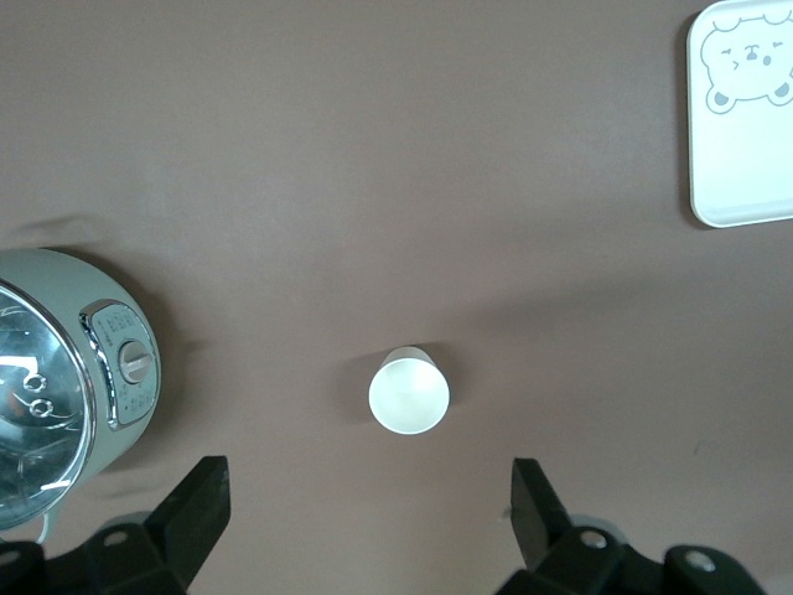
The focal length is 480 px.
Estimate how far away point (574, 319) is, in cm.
53.3
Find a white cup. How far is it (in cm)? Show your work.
Pixel: (409, 391)
Opposite edges: (387, 428), (432, 361)
Span in pixels = √((432 − 387)² + (428 − 361)²) = 81 px
Physical span ≈ 7.7 cm
Depth = focal length × physical span / span in pixels = 480 × 7.7 / 81 = 45.6 cm
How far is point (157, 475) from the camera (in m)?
0.561
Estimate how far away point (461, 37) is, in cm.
48.3
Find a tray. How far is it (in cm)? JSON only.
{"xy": [739, 37], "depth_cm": 48.3}
